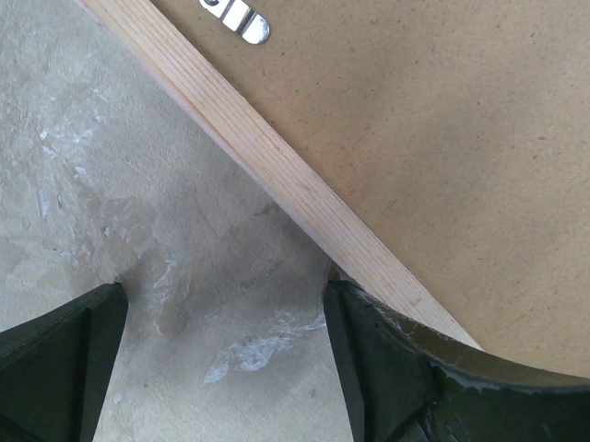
Prompt: Where's the brown hardboard sheet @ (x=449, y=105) relative to the claw, left or right?
Response: Right.

Prompt: Teleop check — nudging the hand 2 centimetres forward, would it still be short of the small metal clip? (Y/N)
Response: Y.

Prompt: how much do we shift the wrist sideways to center the fingers on the small metal clip
In centimetres, please.
Response: 0.7 centimetres to the right.

